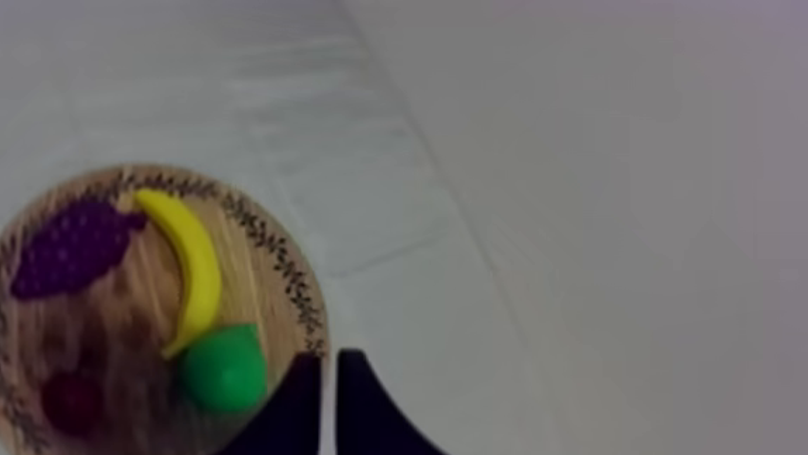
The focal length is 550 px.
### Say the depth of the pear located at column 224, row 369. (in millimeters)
about 386 mm

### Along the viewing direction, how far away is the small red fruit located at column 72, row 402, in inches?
about 13.5 in

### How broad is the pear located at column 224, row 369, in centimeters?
about 6.3 cm

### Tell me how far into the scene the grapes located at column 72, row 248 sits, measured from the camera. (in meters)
about 0.372 m

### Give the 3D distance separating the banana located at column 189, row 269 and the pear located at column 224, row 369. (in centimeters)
about 9.1 cm

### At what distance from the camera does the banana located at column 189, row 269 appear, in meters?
about 0.426 m

